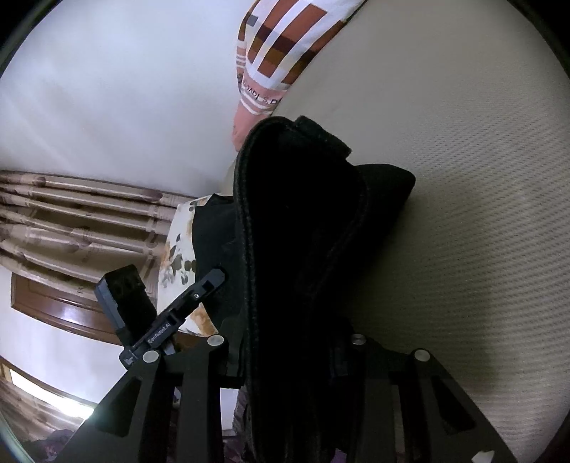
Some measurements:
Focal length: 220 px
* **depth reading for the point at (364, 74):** 175 mm
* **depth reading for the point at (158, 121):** 640 mm
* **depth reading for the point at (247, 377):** 69 mm
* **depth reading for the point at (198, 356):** 70 mm
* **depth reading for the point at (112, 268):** 944 mm
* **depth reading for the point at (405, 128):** 131 mm
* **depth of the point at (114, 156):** 784 mm
